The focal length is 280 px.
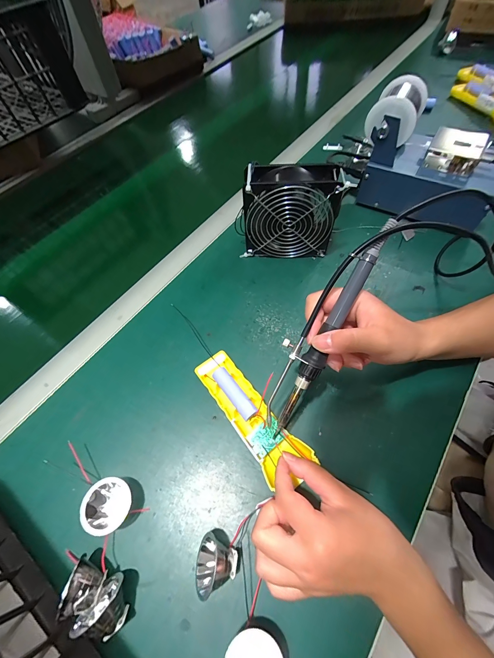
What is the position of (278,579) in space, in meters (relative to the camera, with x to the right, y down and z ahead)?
(0.024, 0.187, 0.206)

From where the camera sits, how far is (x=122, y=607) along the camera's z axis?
23.3 centimetres

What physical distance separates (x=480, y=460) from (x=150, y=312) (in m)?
0.459

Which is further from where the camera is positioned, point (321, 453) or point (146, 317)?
point (146, 317)

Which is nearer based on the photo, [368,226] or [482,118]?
[368,226]

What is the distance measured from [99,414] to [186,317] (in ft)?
0.519

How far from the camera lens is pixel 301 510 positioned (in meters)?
0.211

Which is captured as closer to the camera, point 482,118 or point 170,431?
point 170,431

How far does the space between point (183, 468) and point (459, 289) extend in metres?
0.419

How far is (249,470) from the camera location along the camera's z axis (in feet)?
0.954

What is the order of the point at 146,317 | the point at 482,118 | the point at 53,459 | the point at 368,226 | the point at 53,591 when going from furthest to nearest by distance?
the point at 482,118, the point at 368,226, the point at 146,317, the point at 53,459, the point at 53,591

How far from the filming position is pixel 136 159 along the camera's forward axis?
77.4cm

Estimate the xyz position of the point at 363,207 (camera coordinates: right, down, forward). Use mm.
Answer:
(198, -206, 470)

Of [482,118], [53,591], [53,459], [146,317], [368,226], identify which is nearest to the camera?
[53,591]

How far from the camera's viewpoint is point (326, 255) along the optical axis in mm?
424

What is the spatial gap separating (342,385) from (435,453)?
110mm

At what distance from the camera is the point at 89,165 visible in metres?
0.693

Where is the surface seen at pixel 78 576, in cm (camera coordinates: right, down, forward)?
(-14.2, 20.9, 23.3)

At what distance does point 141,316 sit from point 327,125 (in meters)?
0.569

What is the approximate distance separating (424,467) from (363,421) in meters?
0.069

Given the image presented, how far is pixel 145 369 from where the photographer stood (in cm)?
34.8

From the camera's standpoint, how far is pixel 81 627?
0.216 metres

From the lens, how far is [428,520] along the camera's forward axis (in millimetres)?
298
